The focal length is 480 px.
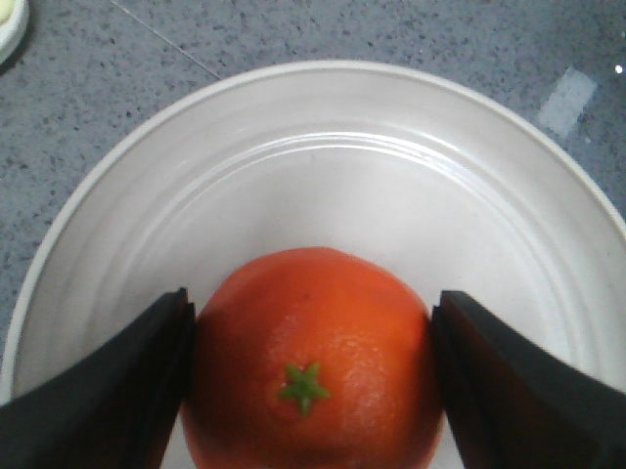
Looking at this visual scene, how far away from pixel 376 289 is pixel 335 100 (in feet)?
0.288

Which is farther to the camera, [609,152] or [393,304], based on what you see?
[609,152]

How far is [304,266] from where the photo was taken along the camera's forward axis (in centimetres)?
11.5

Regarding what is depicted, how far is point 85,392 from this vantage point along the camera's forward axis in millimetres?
73

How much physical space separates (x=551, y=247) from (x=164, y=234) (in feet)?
0.455

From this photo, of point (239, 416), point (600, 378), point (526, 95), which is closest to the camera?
point (239, 416)

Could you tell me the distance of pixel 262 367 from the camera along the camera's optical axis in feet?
0.324

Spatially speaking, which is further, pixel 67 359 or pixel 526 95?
pixel 526 95

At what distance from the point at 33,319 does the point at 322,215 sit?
97 millimetres

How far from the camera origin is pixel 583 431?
6.2 cm

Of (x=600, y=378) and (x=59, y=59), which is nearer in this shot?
(x=600, y=378)

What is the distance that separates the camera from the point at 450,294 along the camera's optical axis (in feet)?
0.364

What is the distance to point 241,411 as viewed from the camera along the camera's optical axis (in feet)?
0.320

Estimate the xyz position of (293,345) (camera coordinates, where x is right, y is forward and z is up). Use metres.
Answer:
(-0.004, 0.100, -0.028)

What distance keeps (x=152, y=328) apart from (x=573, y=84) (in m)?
0.206

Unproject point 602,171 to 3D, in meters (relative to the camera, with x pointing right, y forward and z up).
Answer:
(0.120, 0.202, 0.017)

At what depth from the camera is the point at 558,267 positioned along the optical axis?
0.174m

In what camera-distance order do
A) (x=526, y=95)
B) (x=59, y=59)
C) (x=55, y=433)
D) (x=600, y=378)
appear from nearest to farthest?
(x=55, y=433), (x=600, y=378), (x=59, y=59), (x=526, y=95)

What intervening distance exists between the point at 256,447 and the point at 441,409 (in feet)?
0.143

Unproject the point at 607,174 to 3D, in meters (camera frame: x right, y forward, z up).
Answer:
(0.123, 0.202, 0.016)

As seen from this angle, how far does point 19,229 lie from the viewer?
16.6 cm

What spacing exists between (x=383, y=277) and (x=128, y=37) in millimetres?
149

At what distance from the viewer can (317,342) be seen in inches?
3.94
